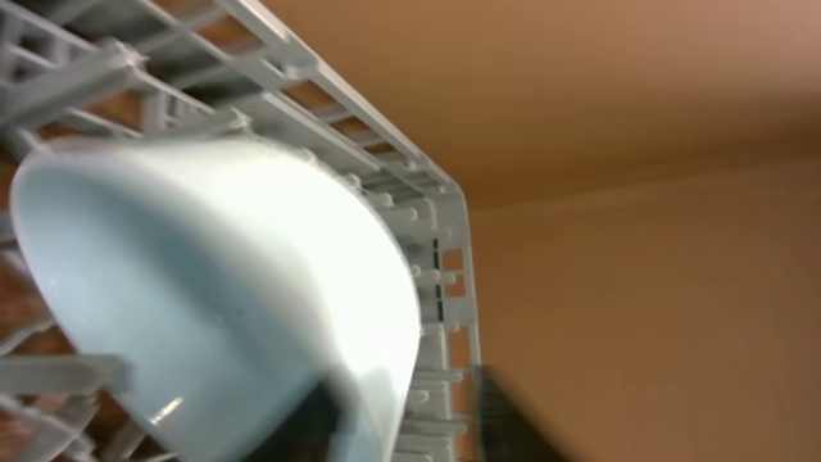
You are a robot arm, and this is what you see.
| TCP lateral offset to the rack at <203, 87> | Left: 0.123 m |
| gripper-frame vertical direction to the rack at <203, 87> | Up |
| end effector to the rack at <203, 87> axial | 0.189 m |
